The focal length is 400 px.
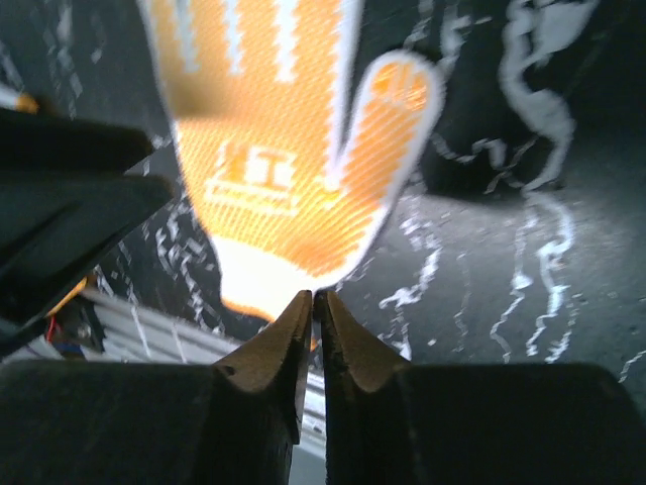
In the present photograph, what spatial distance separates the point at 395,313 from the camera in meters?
0.213

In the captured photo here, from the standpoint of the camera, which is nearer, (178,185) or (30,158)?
(30,158)

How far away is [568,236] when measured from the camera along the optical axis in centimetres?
15.4

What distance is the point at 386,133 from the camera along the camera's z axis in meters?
0.164

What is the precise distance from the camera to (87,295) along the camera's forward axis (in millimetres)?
383

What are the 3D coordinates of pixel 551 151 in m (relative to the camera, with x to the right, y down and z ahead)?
(0.083, -0.035, 0.143)

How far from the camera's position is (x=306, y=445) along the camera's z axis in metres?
0.318

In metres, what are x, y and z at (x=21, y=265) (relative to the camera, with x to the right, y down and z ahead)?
(-0.118, 0.007, 0.152)

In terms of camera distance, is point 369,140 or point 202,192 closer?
point 369,140

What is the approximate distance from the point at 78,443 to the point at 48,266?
160 mm

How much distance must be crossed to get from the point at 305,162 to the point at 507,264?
101 millimetres

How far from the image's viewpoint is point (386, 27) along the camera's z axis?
0.490ft

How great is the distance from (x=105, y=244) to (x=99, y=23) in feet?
0.439

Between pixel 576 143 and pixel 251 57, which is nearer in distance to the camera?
pixel 576 143

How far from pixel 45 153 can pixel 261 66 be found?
102 millimetres

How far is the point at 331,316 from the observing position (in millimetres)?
112

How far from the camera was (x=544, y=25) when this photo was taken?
0.127 meters

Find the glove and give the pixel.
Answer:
(284,132)
